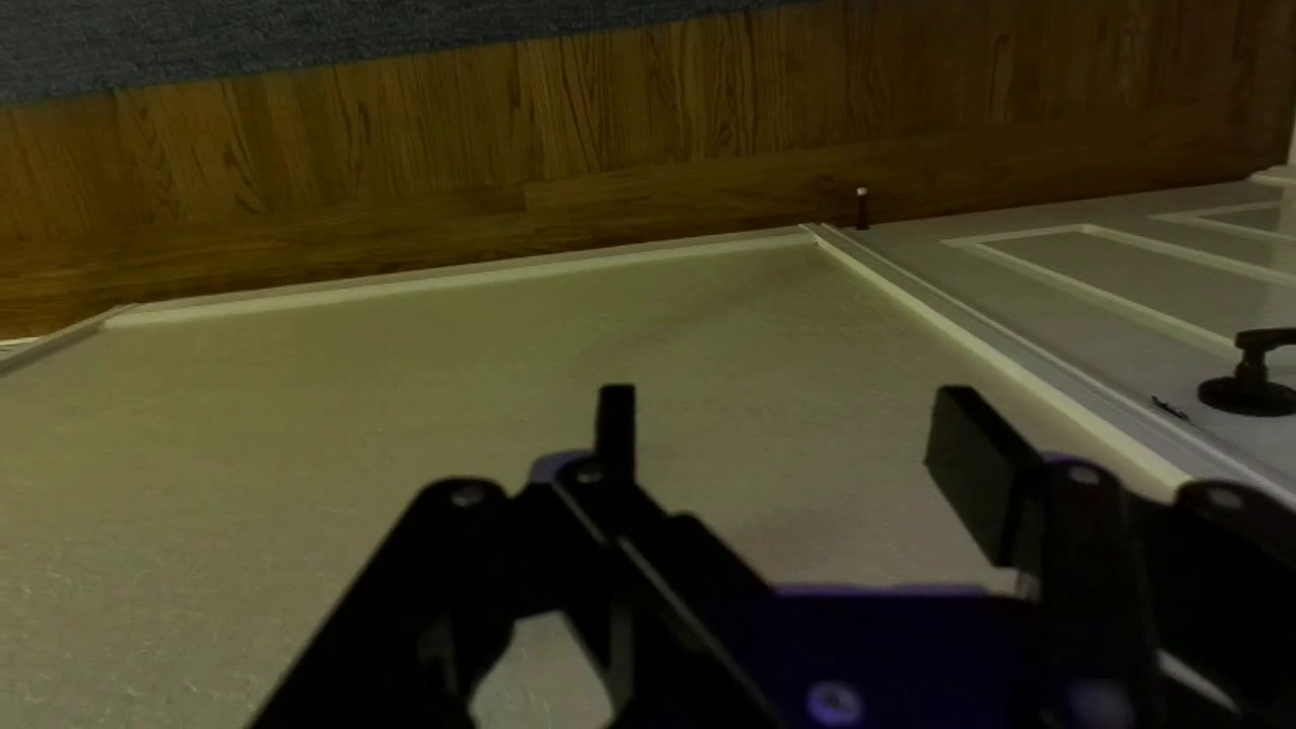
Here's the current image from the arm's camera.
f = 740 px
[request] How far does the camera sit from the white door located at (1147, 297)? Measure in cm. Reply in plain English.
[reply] Close to 85.9 cm.
